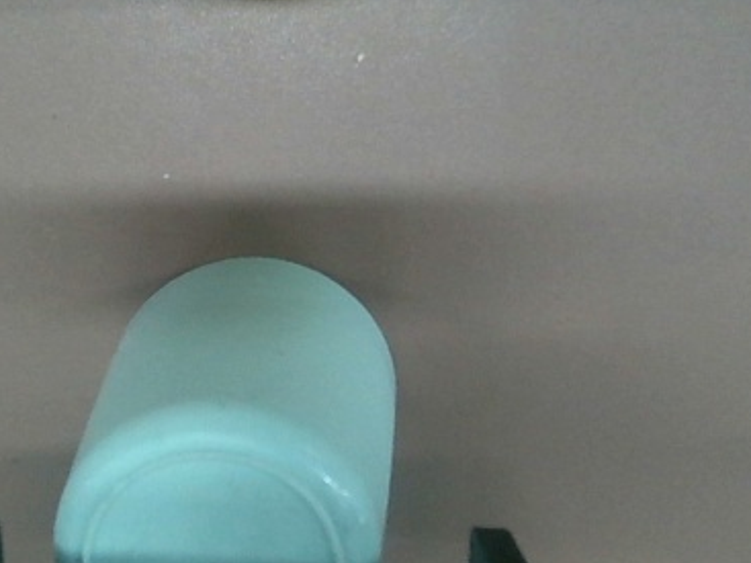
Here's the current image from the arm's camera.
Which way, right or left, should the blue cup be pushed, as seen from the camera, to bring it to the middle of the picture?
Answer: right
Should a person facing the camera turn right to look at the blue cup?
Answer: yes
